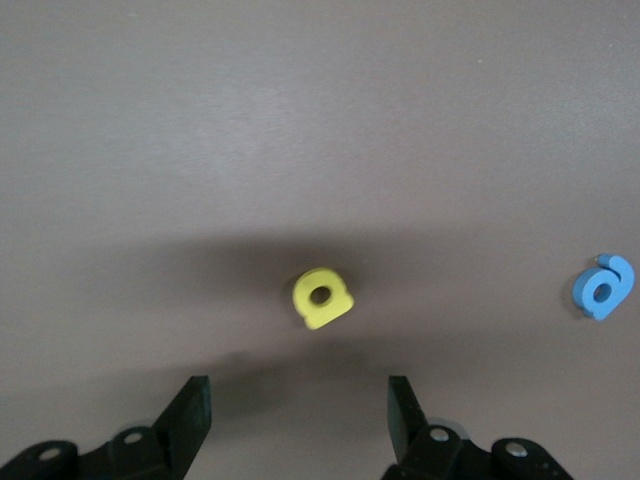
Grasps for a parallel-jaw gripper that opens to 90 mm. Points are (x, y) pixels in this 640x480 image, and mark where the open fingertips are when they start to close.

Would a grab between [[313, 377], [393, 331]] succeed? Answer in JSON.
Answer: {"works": false, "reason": "misses"}

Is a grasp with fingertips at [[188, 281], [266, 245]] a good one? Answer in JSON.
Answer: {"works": false, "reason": "misses"}

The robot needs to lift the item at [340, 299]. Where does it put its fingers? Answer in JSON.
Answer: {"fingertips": [[278, 318], [361, 270]]}

